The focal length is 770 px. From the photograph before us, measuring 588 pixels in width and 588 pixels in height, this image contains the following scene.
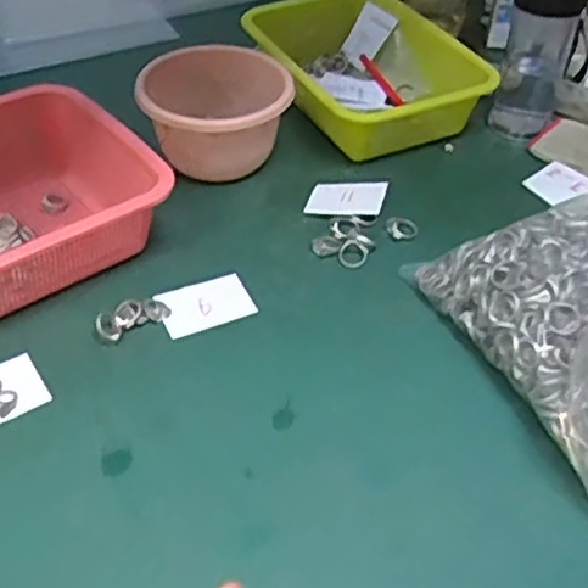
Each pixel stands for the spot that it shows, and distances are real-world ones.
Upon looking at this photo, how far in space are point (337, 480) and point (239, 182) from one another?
368 mm

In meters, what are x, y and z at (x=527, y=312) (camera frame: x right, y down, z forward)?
(0.171, 0.013, 0.566)

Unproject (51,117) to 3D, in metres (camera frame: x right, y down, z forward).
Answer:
(-0.241, -0.175, 0.758)

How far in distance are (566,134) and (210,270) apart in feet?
1.415

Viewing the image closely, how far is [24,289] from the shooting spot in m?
0.643

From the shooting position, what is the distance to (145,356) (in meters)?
0.600

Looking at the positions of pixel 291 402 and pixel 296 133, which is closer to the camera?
pixel 291 402

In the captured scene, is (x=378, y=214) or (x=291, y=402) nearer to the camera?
(x=291, y=402)

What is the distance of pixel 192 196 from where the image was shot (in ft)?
2.494

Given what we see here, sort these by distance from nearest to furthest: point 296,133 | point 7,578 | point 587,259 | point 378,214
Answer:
point 7,578 → point 587,259 → point 378,214 → point 296,133

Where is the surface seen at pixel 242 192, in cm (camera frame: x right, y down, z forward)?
(-5.2, -10.3, 78.1)

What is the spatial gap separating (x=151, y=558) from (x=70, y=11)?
3.036 feet

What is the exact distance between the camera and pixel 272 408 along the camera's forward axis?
57.4 cm

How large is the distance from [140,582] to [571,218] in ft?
1.386

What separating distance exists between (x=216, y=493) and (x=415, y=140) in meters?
0.450

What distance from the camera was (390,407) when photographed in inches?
22.88

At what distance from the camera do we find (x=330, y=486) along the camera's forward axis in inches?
20.70

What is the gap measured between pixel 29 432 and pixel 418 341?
1.002ft

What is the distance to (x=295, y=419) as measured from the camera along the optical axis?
0.568 metres

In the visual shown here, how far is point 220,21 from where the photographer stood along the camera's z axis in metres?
1.080

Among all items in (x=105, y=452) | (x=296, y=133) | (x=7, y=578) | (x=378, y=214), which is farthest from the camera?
(x=296, y=133)

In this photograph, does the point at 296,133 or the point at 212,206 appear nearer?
the point at 212,206

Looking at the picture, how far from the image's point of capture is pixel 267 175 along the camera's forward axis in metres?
0.807
